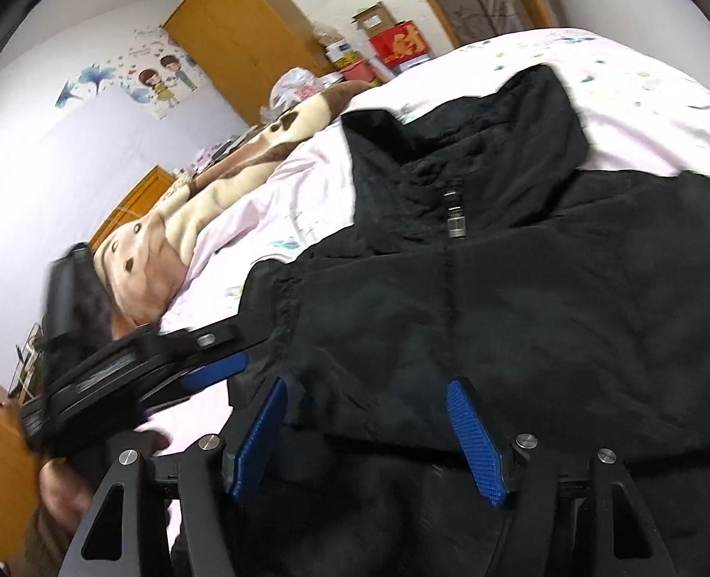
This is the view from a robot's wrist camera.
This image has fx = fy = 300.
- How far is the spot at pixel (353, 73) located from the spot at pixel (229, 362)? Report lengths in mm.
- 2439 millimeters
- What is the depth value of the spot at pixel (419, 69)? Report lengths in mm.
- 776 millimeters
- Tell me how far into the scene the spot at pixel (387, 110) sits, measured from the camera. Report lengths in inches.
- 13.6 inches
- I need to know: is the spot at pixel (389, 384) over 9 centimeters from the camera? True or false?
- True
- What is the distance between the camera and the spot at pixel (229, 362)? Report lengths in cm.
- 13.3 centimeters
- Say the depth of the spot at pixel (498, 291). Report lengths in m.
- 0.170 meters
